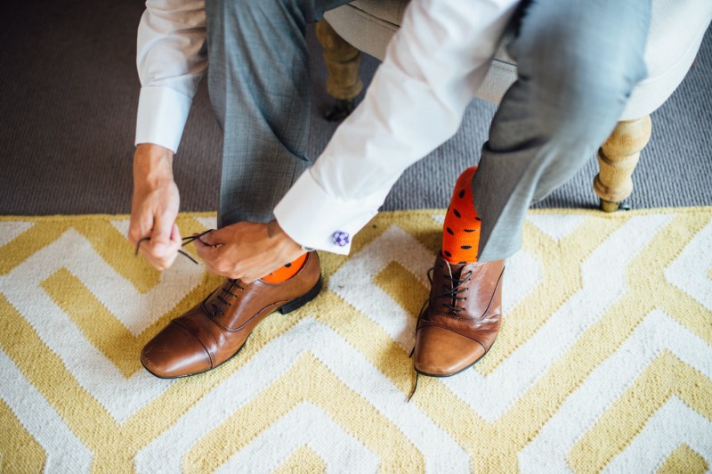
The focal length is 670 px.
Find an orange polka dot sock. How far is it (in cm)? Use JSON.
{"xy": [461, 223], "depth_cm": 89.1}
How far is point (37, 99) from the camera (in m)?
1.243
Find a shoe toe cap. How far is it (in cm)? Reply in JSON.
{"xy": [444, 352], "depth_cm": 89.5}
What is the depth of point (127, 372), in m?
0.919
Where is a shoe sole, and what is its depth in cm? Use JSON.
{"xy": [281, 309], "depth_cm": 95.8}
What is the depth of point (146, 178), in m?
0.819
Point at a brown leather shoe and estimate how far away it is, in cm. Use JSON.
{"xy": [226, 322], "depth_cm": 90.4}
